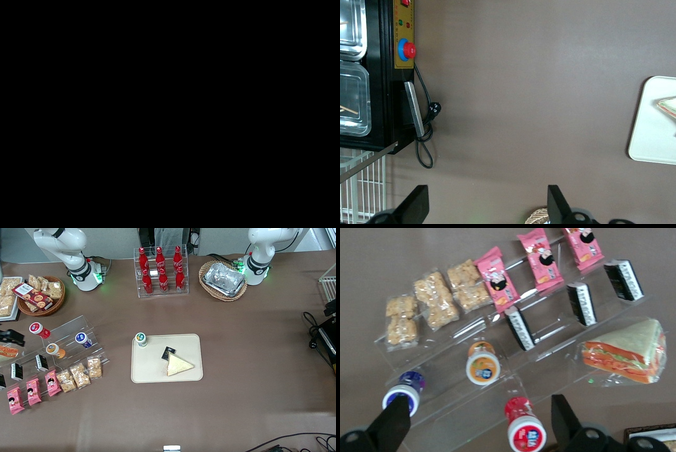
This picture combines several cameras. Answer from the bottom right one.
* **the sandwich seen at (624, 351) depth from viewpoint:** 35.6 cm.
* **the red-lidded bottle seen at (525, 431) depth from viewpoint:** 35.4 cm.
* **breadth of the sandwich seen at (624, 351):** 11.2 cm.
